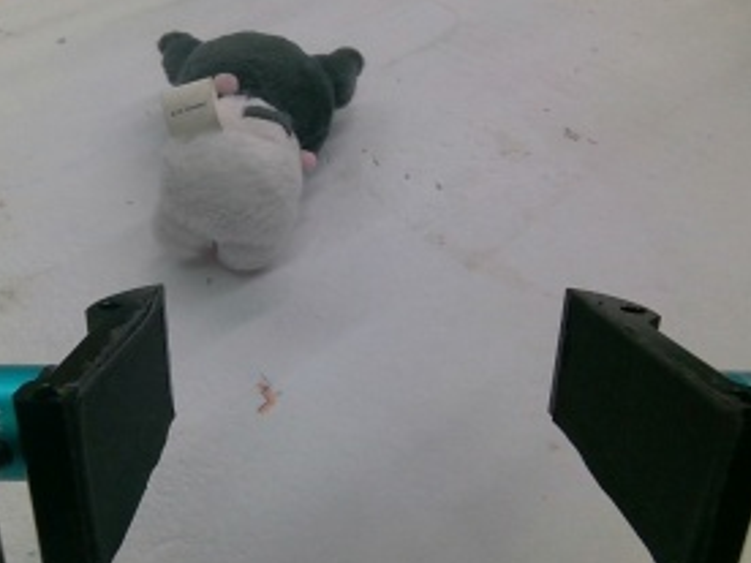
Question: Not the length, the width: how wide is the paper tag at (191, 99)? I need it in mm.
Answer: 16 millimeters.

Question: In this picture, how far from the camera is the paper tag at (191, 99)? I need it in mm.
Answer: 185 millimeters.

